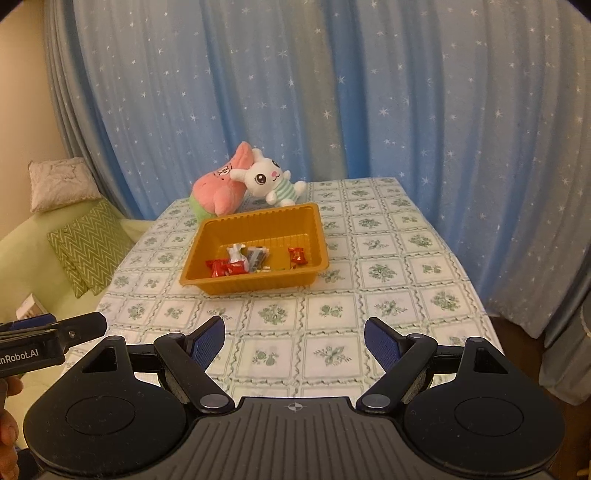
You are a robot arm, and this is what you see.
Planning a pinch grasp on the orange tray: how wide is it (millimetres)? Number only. 271
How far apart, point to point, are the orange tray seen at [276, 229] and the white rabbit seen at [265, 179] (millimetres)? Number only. 150
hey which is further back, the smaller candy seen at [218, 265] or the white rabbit white rabbit
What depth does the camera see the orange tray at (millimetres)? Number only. 623
